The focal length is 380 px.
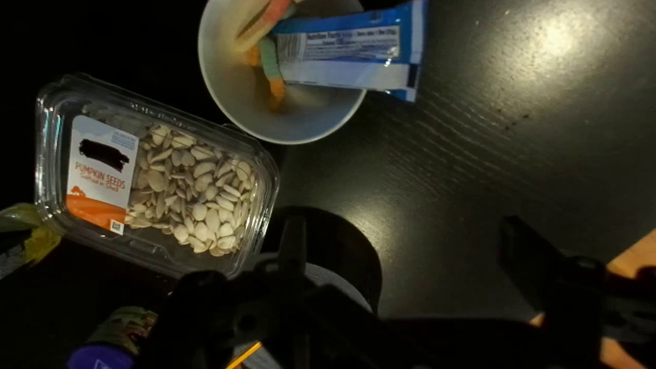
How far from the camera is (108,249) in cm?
32.1

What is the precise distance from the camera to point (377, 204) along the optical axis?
0.349 meters

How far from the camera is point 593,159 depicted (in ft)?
1.007

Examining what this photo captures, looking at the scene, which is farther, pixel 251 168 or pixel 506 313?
pixel 506 313

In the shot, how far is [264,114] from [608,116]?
264 millimetres

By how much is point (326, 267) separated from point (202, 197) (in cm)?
12.0

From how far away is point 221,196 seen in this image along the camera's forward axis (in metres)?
0.315

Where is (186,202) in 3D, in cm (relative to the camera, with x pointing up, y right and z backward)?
(-1.5, -11.8, -32.1)

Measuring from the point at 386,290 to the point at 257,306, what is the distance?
293 millimetres

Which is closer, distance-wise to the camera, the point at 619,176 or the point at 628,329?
the point at 628,329

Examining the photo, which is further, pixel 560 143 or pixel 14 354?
pixel 14 354

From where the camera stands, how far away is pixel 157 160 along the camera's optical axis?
0.311 meters

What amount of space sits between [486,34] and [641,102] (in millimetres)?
128

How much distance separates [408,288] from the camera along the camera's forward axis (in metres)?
0.381

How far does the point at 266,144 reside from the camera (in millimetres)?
343

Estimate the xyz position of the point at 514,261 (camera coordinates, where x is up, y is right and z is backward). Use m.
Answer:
(-0.030, 0.073, -0.148)

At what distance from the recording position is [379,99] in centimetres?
31.3

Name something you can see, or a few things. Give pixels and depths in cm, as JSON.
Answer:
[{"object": "bowl", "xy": [231, 96], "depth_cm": 27.2}, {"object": "blue-and-white packet", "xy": [355, 49], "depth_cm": 22.3}]
